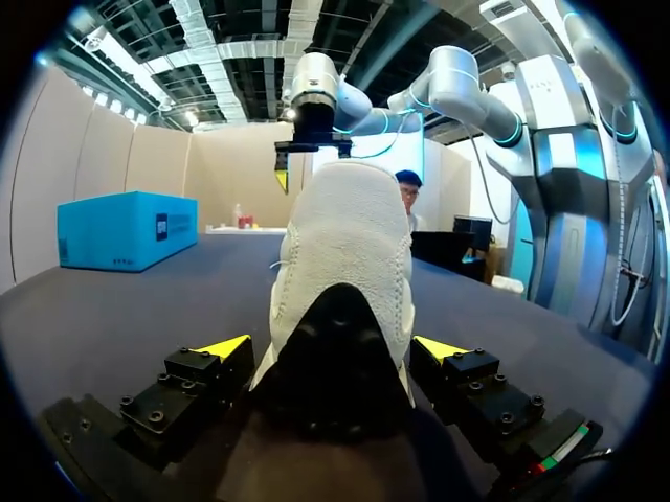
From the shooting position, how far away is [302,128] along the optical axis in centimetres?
32.4

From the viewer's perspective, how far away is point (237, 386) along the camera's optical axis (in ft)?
0.258

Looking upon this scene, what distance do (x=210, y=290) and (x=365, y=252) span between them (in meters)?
0.257

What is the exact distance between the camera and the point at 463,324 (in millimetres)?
206

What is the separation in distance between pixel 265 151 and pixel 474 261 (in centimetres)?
253.8

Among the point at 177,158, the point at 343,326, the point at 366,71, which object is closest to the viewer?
the point at 343,326

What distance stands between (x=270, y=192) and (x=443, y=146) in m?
2.170

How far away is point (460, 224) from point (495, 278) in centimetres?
94.5

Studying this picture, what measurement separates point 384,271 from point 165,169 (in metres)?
2.745

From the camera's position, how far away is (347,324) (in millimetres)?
61

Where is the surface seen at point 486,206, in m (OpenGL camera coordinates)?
(2.158, 0.698, -2.530)

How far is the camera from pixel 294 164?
214.6cm

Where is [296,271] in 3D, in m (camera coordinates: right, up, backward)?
(-0.013, -0.005, -0.077)

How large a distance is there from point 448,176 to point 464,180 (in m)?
0.402

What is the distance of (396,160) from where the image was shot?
1.686 metres

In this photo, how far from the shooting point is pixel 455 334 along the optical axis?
0.187 meters

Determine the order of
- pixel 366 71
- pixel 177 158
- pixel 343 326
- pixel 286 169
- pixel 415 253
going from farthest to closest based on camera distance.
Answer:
1. pixel 366 71
2. pixel 177 158
3. pixel 415 253
4. pixel 286 169
5. pixel 343 326

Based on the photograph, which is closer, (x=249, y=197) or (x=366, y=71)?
(x=249, y=197)

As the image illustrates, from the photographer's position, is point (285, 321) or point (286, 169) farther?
point (286, 169)

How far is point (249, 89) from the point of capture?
12.546 feet

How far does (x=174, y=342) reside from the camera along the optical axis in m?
0.135

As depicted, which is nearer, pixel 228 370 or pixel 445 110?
pixel 228 370

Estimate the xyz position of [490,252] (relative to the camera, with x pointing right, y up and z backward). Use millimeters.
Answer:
(1863, 41, -2149)
